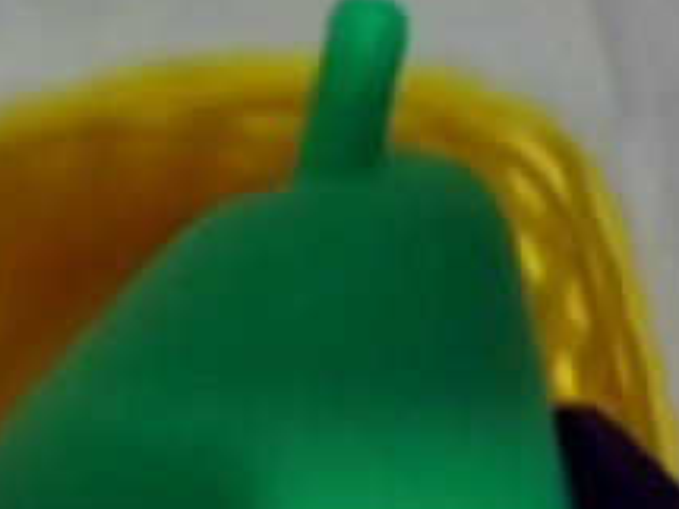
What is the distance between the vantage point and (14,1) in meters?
0.344

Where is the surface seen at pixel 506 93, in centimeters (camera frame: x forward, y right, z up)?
(37.5, 5.2, 4.9)

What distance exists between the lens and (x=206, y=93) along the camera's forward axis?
0.246 m

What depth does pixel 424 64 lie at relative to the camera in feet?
1.212

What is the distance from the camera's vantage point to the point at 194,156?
0.250 metres

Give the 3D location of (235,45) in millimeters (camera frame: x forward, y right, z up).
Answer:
(357, -31, 61)

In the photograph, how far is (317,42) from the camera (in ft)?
1.188

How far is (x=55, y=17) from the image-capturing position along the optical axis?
0.345 meters

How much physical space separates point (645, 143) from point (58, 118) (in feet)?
0.703

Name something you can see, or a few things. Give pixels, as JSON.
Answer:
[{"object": "green pear", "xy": [270, 491]}]

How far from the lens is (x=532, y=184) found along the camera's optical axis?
0.898ft

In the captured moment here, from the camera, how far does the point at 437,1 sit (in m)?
0.375
